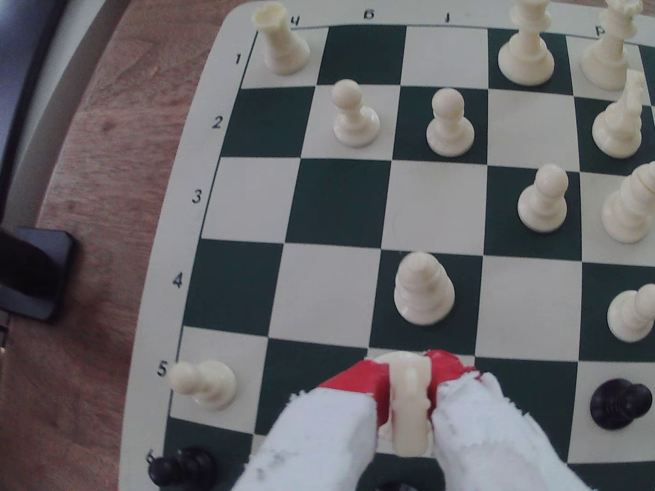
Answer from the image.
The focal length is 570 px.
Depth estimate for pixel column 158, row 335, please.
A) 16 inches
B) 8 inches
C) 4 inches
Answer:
B
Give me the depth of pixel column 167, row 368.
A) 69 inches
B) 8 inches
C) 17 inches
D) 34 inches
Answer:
B
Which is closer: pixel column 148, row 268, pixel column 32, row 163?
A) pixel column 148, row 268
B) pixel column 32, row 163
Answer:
A
